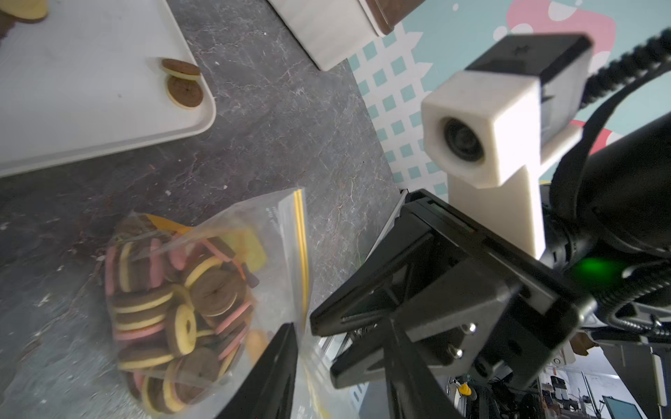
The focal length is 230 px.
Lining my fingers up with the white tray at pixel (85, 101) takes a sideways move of 193 millimetres to the left.
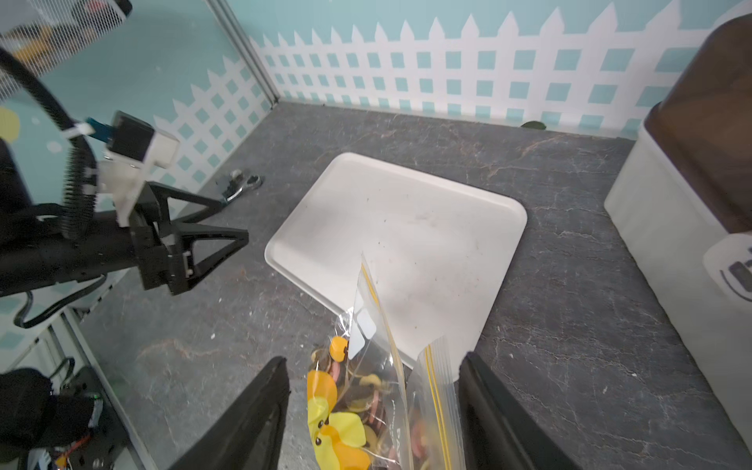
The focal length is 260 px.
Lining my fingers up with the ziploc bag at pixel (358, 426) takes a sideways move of 12 millimetres to the left.
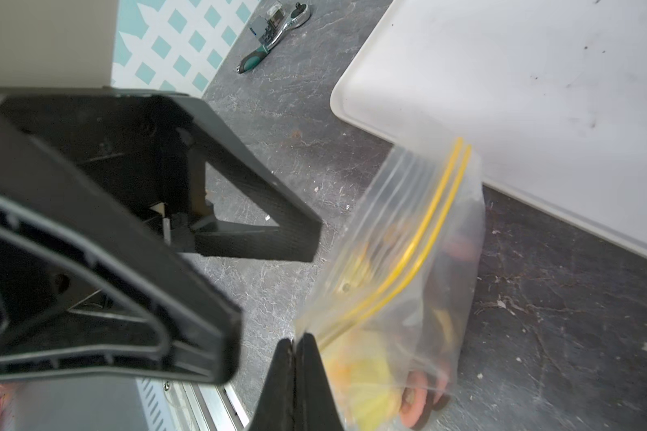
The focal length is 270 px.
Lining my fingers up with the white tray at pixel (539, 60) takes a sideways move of 203 millimetres to the right.
